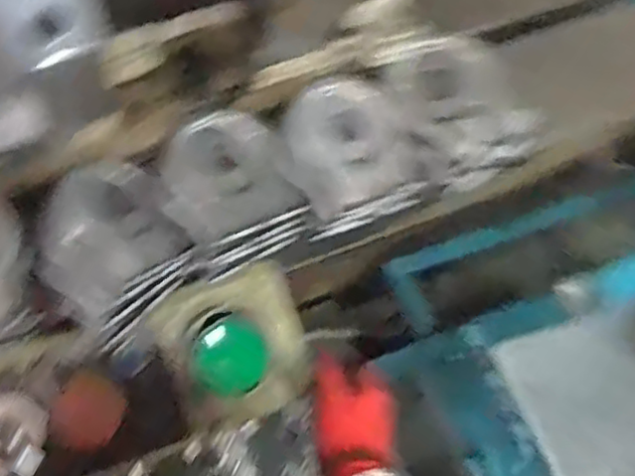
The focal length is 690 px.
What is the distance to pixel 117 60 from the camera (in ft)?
1.888

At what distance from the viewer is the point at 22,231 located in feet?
1.805

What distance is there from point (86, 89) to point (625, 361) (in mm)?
854

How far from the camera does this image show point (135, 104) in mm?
605

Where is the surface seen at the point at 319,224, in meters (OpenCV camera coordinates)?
(-0.001, -0.013, 0.601)

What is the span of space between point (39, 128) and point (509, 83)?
1.729 ft

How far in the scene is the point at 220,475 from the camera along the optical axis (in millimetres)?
1245

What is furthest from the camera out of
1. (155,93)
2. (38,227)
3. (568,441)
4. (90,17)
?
(568,441)

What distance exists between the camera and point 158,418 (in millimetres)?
609

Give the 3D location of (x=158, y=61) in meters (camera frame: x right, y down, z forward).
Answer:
(-0.145, -0.162, 0.609)

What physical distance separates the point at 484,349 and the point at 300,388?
12.08 inches

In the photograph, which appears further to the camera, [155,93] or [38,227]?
[155,93]

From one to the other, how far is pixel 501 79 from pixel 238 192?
37.4 cm

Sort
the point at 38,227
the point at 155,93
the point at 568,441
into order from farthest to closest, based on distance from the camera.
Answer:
the point at 568,441, the point at 155,93, the point at 38,227

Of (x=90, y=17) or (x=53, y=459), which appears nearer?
(x=90, y=17)

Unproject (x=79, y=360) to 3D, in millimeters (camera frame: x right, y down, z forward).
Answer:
(-211, 109, 595)

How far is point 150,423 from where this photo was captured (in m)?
0.607

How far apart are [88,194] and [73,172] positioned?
0.076 feet

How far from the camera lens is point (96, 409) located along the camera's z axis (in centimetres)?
59.7

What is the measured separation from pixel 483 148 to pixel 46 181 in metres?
0.378

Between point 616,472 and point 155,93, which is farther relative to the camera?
point 616,472

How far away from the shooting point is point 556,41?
79.1 cm

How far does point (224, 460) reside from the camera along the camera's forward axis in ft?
4.114
